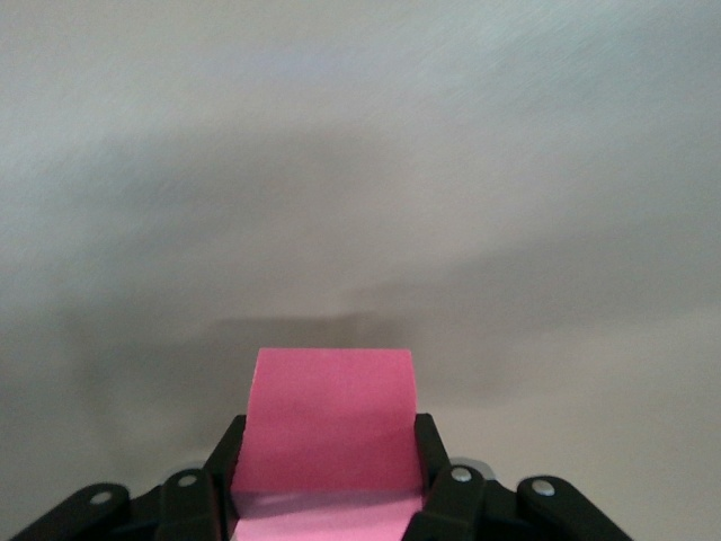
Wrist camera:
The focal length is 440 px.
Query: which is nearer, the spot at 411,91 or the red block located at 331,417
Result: red block located at 331,417
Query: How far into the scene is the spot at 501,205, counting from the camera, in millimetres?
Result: 209
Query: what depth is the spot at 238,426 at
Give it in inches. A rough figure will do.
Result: 6
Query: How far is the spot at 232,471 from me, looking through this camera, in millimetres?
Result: 126
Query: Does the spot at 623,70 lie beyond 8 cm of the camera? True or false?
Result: true
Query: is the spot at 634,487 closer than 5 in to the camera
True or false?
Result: false
